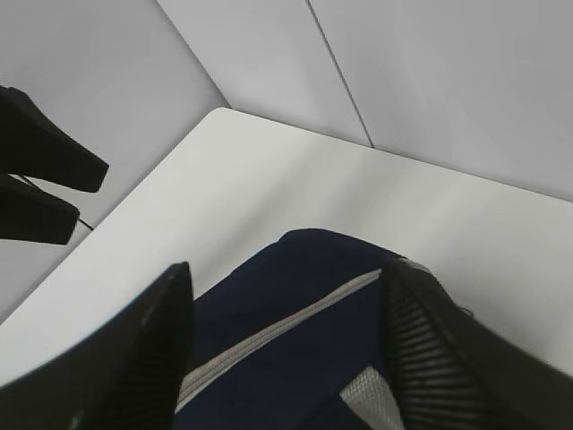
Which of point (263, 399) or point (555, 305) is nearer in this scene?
point (263, 399)

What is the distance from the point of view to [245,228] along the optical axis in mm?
614

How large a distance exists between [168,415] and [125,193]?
0.785 meters

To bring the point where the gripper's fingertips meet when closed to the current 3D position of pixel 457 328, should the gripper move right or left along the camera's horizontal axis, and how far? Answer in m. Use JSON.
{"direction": "right", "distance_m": 0.033}

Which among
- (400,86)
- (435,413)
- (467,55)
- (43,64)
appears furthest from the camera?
(43,64)

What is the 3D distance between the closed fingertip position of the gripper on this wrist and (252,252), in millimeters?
462

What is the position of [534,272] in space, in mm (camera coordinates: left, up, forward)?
(-218, -66, 393)

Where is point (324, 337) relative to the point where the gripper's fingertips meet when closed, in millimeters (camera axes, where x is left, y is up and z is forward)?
(-20, -45, 103)

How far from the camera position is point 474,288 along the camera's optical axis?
410 millimetres

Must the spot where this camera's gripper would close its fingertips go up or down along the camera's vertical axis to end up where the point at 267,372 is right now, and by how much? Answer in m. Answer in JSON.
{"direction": "down", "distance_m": 0.062}

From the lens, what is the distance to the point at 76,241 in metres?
0.800

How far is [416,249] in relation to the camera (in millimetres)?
464

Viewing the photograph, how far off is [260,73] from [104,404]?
2.120 feet

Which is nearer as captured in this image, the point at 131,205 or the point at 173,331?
the point at 173,331

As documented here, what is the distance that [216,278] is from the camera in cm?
58.1

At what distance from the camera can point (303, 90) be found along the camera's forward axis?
616 mm

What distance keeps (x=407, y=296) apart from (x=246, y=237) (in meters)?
0.513

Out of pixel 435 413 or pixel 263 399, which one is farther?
pixel 263 399

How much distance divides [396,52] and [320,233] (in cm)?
22.6

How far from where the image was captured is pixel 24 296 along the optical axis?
2.526 feet

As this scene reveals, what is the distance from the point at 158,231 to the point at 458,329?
0.674 metres

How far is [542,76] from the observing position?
331 mm

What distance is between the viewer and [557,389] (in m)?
0.064

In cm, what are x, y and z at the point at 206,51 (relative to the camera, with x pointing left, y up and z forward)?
(14.2, 25.5, 76.5)

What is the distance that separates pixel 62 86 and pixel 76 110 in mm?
43

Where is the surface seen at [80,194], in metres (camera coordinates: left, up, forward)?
(0.365, 0.007, 0.776)

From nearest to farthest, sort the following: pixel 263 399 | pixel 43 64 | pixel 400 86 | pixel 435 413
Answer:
pixel 435 413 → pixel 263 399 → pixel 400 86 → pixel 43 64
